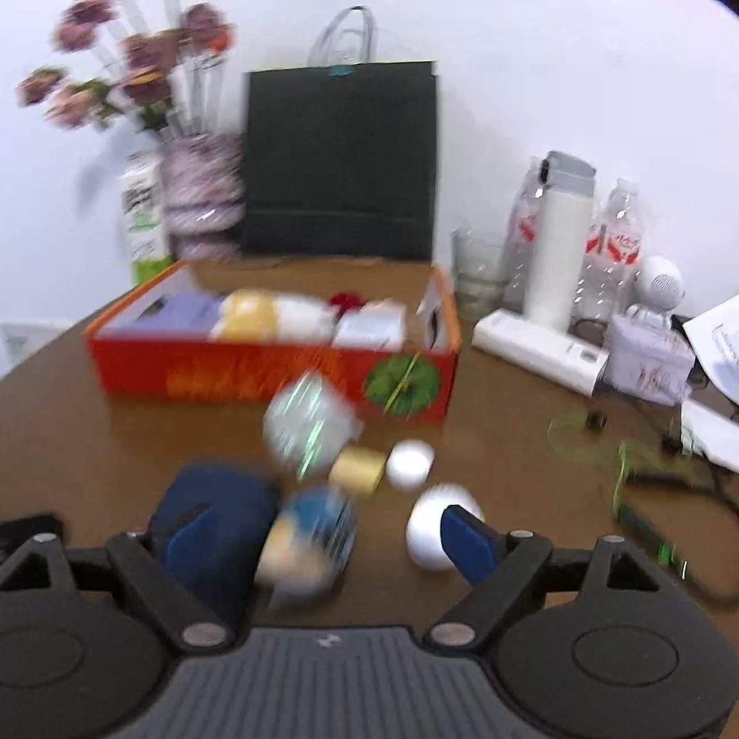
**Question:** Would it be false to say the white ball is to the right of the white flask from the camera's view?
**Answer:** yes

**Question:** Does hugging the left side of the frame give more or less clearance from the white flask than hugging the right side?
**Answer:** more

